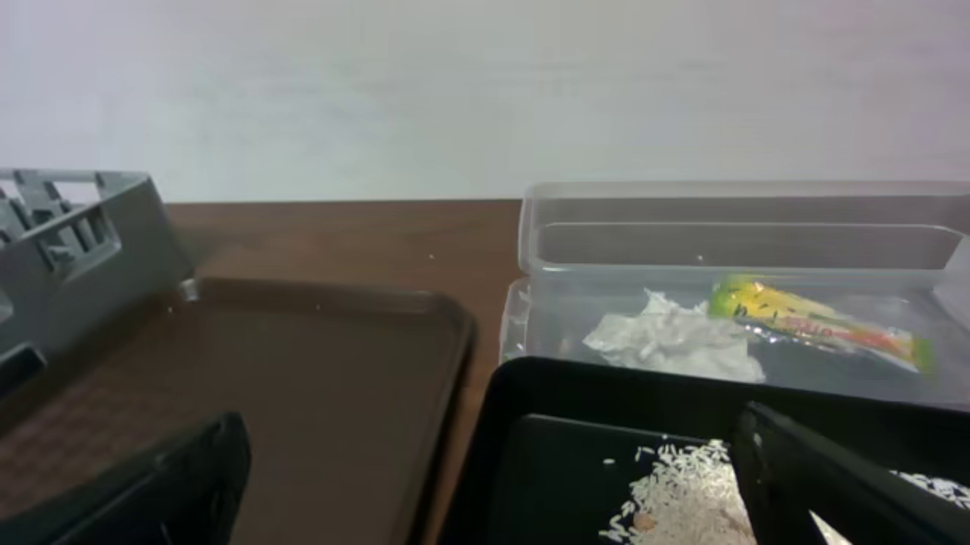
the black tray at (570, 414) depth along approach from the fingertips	17 cm
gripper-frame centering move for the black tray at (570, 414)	5 cm to the right, 14 cm down
